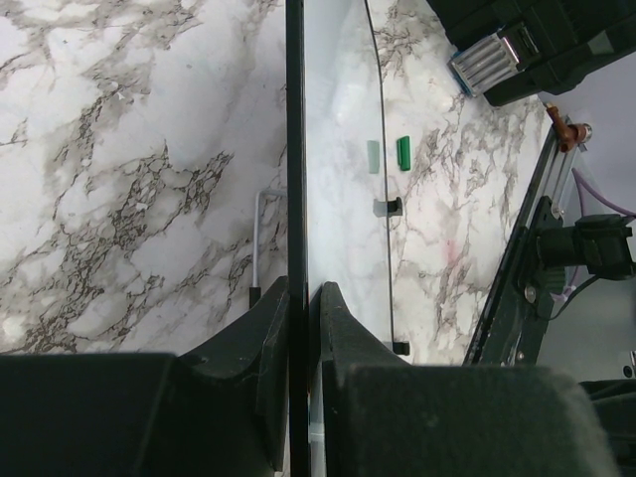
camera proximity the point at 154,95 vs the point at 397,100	point at 154,95
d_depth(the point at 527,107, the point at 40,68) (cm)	41.9
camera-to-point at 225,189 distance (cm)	33.5
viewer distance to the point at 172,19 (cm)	32.6
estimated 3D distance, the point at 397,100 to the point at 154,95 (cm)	29.4
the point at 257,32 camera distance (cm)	37.4
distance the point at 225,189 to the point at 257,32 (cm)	16.4
